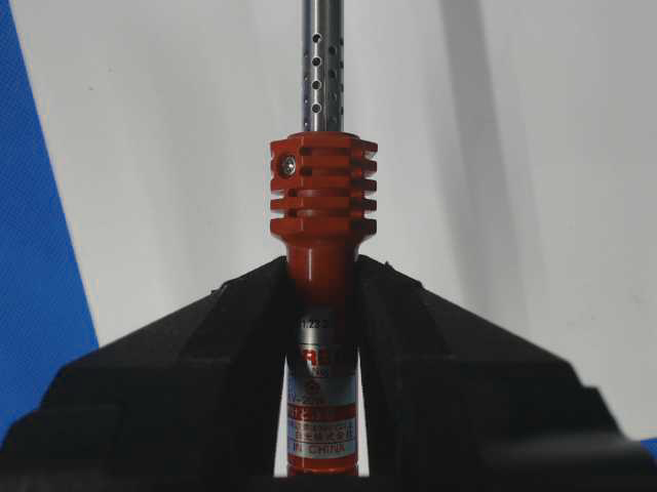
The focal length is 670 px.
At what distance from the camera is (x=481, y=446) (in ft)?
0.22

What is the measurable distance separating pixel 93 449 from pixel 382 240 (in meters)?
0.17

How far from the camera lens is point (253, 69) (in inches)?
8.54

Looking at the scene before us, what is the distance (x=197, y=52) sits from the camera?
216 millimetres

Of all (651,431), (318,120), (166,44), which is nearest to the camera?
(318,120)

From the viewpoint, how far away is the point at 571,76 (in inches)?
8.62

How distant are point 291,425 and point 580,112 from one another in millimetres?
145

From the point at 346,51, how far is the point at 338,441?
128 millimetres

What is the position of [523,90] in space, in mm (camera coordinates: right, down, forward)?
(65, -54, 219)

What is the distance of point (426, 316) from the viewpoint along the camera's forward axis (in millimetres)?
102

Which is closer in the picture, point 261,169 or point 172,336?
point 172,336

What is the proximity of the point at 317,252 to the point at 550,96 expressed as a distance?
11.8cm

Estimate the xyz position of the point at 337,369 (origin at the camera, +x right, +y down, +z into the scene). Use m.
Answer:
(0.003, 0.025, 0.146)

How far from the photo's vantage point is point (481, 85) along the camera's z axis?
0.22 metres

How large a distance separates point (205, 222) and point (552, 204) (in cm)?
11.8

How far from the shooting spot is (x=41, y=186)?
0.23m

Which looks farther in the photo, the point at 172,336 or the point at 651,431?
the point at 651,431

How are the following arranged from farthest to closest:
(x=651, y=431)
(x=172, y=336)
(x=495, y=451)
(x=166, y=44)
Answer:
(x=651, y=431)
(x=166, y=44)
(x=172, y=336)
(x=495, y=451)

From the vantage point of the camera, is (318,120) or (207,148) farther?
(207,148)

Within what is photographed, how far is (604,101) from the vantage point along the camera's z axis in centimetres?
22.1

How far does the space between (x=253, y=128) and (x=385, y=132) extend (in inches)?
1.73

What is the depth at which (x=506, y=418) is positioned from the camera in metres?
0.07

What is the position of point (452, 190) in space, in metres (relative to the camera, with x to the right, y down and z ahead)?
(0.043, -0.022, 0.226)
